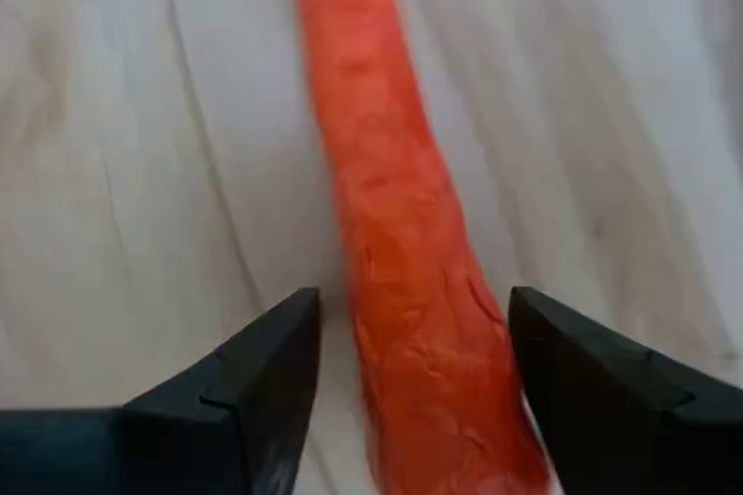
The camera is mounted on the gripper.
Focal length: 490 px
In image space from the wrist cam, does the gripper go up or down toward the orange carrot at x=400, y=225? It's up.
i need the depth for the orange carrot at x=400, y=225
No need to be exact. 9 centimeters from the camera.
